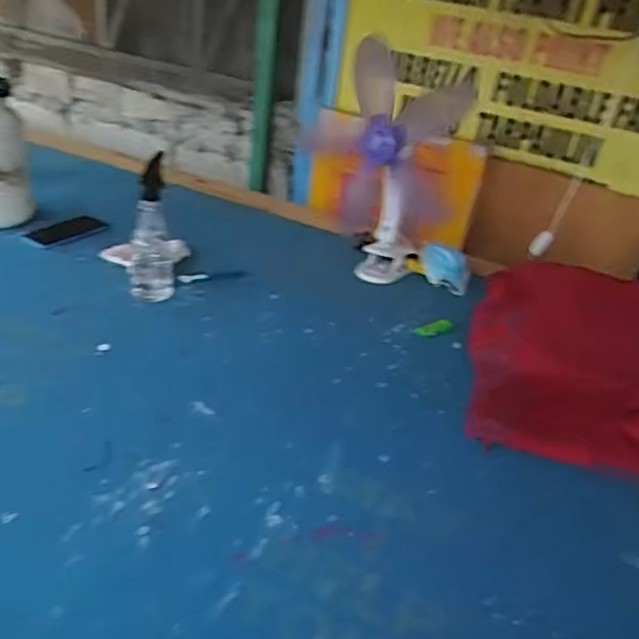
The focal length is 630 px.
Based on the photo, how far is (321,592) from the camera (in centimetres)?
64.8

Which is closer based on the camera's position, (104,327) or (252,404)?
(252,404)

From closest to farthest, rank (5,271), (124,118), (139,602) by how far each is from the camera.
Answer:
1. (139,602)
2. (5,271)
3. (124,118)

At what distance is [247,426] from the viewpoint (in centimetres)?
86.1

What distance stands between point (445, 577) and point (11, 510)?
18.93 inches

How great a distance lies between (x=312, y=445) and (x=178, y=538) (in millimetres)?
228

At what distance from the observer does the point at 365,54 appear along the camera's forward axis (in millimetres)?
1111

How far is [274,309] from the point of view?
3.693 feet

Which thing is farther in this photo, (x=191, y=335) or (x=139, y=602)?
(x=191, y=335)

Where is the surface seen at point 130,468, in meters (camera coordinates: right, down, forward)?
(-0.229, 0.181, 0.766)

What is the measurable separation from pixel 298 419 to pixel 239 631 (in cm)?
33.2

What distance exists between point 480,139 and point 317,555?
1055mm

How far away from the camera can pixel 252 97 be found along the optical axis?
163.4 centimetres

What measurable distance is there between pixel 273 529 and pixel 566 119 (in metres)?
1.062

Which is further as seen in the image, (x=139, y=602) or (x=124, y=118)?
(x=124, y=118)

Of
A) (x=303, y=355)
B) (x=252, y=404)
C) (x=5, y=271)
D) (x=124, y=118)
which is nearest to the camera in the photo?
(x=252, y=404)

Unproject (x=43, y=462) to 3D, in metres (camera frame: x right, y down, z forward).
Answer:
(-0.329, 0.171, 0.753)

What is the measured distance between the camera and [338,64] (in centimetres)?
151.5

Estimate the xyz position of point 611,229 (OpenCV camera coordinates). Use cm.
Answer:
(62.7, -19.4, 135.6)

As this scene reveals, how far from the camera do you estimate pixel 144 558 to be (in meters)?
0.659

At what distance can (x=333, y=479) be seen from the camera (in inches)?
31.37

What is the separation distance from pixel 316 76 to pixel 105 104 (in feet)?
2.554

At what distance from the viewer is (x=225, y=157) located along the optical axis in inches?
71.09
